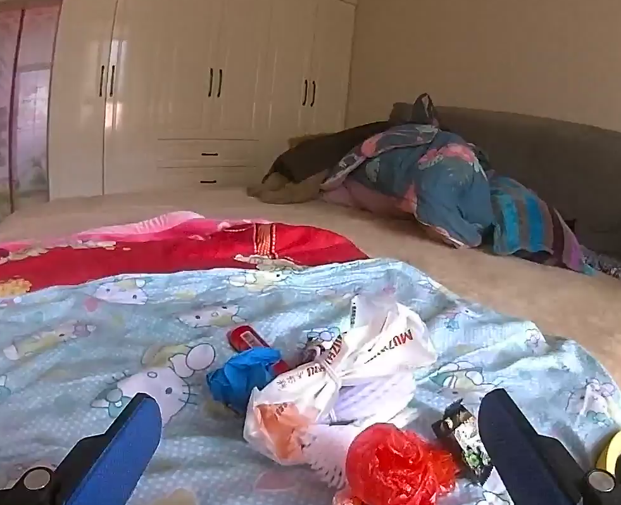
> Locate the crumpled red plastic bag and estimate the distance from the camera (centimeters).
(397, 476), 20.4 centimeters
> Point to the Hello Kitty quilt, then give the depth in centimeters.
(28, 345), 37.6 centimeters
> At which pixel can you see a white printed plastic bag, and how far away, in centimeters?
(347, 377), 30.0 centimeters
